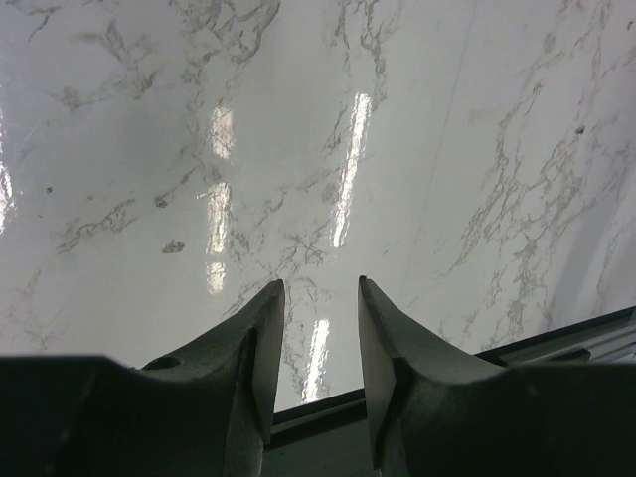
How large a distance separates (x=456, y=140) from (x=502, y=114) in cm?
4.5

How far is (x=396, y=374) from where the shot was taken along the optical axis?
7.0 cm

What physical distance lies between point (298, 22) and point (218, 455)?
186 millimetres

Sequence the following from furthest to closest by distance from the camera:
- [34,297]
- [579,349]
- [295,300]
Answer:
[579,349] → [295,300] → [34,297]

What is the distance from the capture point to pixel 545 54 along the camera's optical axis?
10.79 inches

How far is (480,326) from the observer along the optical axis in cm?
38.0

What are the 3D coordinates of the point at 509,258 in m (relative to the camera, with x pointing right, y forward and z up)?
(0.171, 0.357, -0.017)

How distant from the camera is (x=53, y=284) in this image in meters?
0.179

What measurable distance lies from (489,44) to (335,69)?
114 millimetres

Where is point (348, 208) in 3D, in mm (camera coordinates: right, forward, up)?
(15, 244, 20)

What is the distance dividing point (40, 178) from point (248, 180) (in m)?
0.091

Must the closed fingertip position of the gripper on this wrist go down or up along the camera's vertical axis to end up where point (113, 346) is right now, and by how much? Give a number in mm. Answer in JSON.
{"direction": "down", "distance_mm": 38}

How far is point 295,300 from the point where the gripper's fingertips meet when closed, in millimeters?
108

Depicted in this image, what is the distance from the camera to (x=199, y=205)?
0.198 metres

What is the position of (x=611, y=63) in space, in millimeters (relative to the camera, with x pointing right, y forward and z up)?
(236, 315, 145)

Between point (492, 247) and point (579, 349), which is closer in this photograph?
point (492, 247)

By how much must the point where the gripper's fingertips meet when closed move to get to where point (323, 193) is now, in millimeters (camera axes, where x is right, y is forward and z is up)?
(2, 82, 46)

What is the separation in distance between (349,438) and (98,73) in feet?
1.076

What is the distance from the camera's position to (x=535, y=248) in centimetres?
37.2

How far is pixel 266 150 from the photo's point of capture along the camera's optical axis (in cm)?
20.4

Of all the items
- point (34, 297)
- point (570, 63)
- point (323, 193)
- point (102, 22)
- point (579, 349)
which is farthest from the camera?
point (579, 349)

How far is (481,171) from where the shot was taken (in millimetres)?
290

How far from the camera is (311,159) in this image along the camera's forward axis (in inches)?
8.60

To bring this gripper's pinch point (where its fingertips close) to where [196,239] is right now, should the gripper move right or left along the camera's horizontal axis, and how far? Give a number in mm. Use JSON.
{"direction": "left", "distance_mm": 65}

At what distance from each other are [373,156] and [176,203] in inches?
4.62

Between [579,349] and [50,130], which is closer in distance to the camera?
[50,130]
